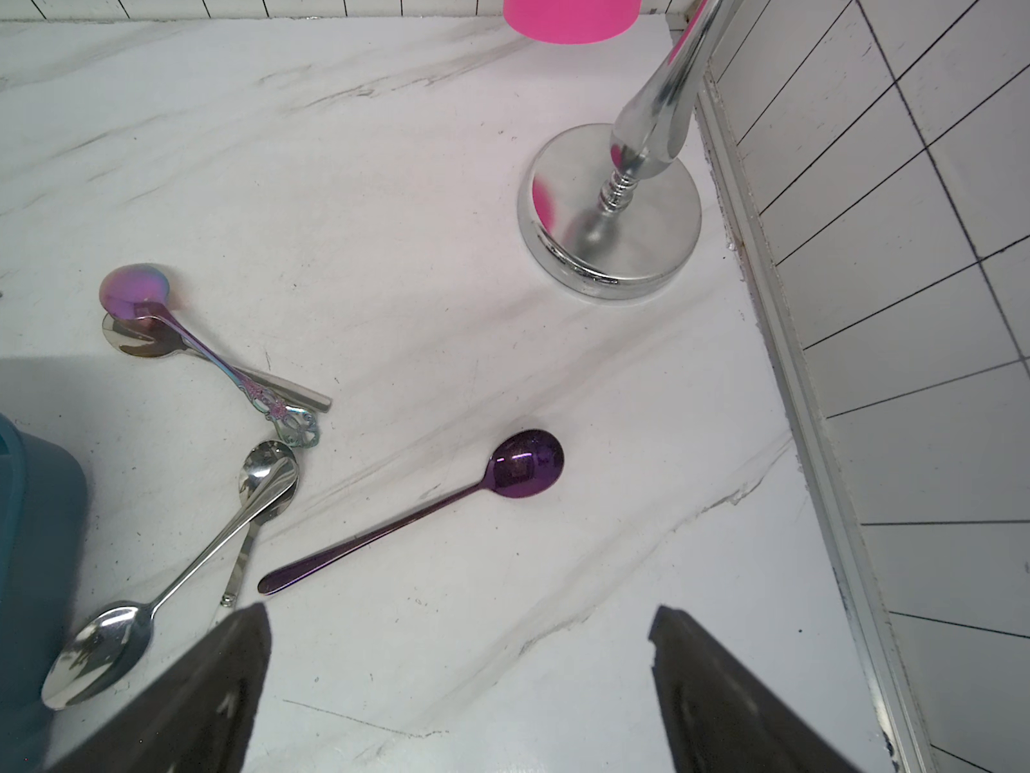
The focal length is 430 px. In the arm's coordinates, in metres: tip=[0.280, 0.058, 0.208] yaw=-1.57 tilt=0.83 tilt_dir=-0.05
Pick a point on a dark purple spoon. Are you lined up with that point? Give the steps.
Dark purple spoon: at (526, 462)
Where the gripper would land if lowered straight down: (443, 586)
Offset right in the picture ≈ 0.051 m
Offset up in the picture ≈ 0.071 m
Picture right, in the arm's axes = (cos(yaw), sin(yaw)) = (cos(-1.57), sin(-1.57)) = (0.001, -1.000)
Picture up, in the arm's axes = (-sin(yaw), cos(yaw)) = (1.000, 0.001)
Move = offset right · picture right + offset up · picture up = 0.051 · (0.001, -1.000) + 0.071 · (1.000, 0.001) = (0.071, -0.051) m
New position = tip + move = (0.280, 0.058) + (0.071, -0.051) = (0.351, 0.007) m
Distance to move = √(0.071² + (-0.051)²) = 0.087 m
Lined up (within 0.02 m)? 0.087 ≥ 0.02, so no
